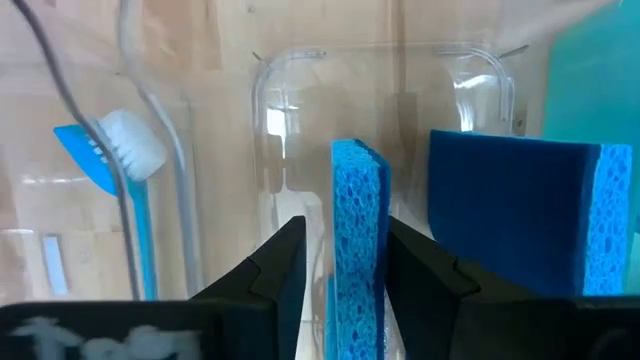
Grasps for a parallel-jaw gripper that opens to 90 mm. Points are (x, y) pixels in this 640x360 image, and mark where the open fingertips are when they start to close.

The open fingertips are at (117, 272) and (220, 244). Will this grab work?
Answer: No

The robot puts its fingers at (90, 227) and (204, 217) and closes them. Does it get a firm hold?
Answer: No

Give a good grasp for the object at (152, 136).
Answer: [[107, 213], [145, 91]]

